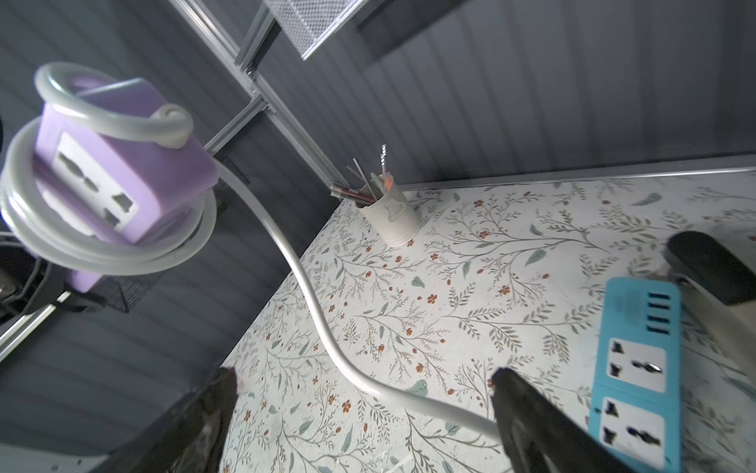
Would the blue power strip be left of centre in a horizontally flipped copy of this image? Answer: yes
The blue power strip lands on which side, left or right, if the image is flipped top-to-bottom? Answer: right
